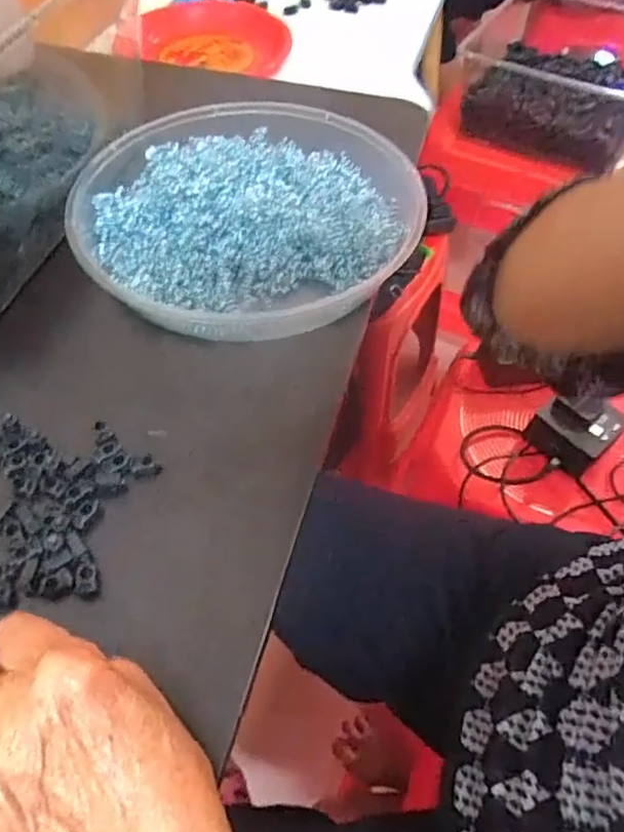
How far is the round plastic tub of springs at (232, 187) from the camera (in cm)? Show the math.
Edges: (64, 222), (425, 222)
Physical size ≈ 25.4 cm
Size in the image = 425 - 64 = 361 px
Focal length ≈ 620 px
Depth = focal length × physical size / size in the image = 620 × 25.4 / 361 = 43.6 cm
